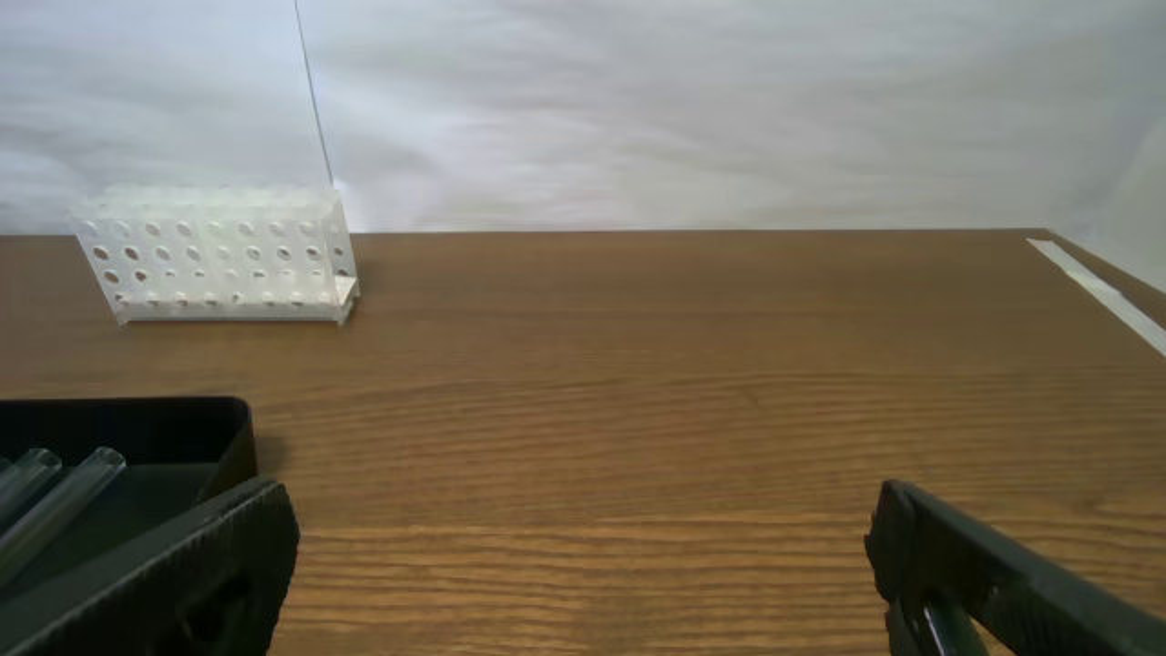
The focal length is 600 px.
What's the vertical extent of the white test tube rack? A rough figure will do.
9 centimetres.

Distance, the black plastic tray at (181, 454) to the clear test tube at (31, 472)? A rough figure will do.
7 centimetres.

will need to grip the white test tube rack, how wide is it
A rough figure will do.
10 centimetres.

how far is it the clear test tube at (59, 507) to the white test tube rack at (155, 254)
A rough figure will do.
19 centimetres.

